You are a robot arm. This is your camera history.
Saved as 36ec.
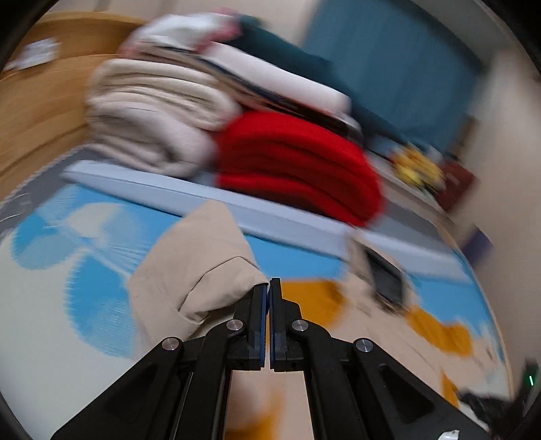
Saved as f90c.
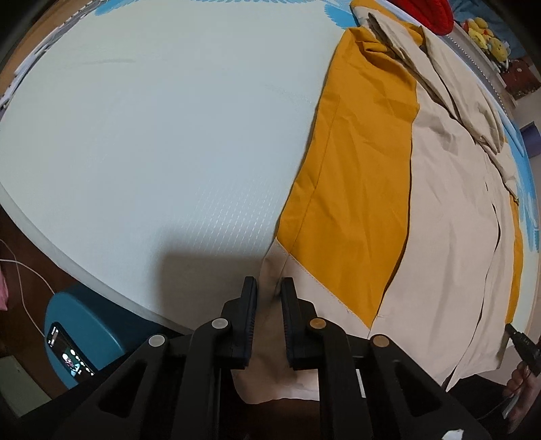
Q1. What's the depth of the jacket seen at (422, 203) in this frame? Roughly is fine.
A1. 17 centimeters.

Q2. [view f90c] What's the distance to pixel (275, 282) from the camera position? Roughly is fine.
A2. 14 centimeters.

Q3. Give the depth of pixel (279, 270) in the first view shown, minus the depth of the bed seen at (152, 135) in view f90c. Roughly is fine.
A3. 31 centimeters.

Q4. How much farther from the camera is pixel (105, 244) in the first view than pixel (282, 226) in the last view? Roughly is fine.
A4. 19 centimeters.

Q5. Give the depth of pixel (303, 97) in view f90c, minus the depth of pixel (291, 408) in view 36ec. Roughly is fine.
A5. -5 centimeters.

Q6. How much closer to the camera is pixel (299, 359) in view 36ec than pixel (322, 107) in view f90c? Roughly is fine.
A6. 10 centimeters.

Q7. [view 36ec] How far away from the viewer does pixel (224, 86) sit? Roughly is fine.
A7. 53 centimeters.

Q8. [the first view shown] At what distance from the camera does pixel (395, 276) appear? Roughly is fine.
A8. 45 centimeters.

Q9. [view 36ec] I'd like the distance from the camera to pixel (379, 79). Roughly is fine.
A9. 119 centimeters.

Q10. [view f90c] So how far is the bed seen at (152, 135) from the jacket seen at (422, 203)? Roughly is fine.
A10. 26 centimeters.

